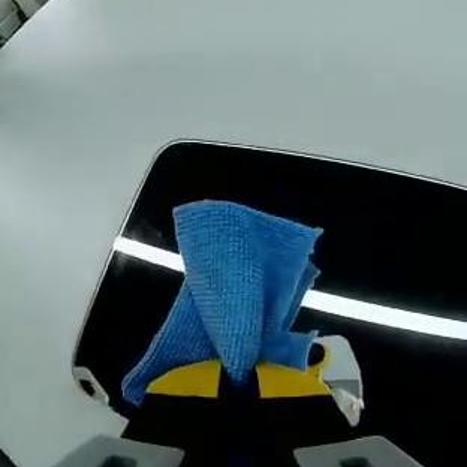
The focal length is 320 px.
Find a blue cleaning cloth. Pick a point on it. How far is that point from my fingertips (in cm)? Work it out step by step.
Where the fingertips would meet: pixel (246, 349), depth ≈ 12.8 cm
Blue cleaning cloth: pixel (249, 268), depth ≈ 11.0 cm
Ahead = object depth - fingertip depth = 11.0 - 12.8 = -1.8 cm
Right of the fingertips ≈ -0.1 cm
Down from the fingertips ≈ -3.8 cm
Distance = sqrt(ahead^2 + right^2 + down^2) = sqrt((-1.8)^2 + (-0.1)^2 + (-3.8)^2) = 4.2 cm
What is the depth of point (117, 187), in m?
0.201
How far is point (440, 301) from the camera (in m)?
0.116
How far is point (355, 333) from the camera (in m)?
0.123
